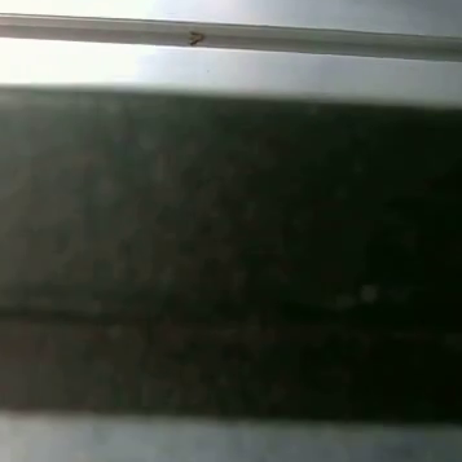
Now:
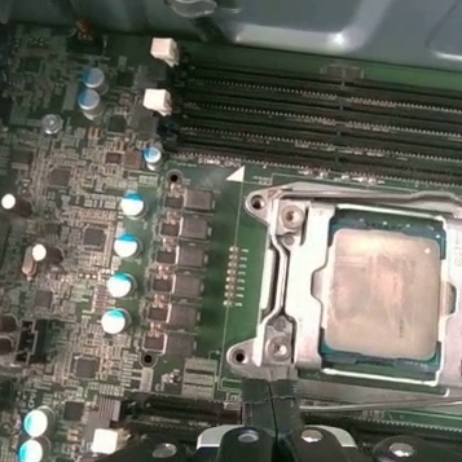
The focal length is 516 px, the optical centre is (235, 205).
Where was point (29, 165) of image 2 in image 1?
out of view
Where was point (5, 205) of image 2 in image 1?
out of view
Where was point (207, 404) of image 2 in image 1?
out of view
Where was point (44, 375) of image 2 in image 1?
out of view
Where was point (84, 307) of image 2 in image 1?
out of view
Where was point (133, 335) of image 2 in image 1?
out of view
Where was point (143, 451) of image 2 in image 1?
on the gripper
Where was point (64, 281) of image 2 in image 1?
out of view
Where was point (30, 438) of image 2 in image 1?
out of view
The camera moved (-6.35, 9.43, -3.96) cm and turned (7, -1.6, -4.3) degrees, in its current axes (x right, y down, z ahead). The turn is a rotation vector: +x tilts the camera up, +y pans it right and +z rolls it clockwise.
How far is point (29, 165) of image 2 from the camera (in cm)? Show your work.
Same point in image 1: out of view, so can't triangulate
Depth ≈ 19.3 cm
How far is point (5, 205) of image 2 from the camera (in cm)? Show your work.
Same point in image 1: out of view, so can't triangulate
Depth ≈ 17.8 cm
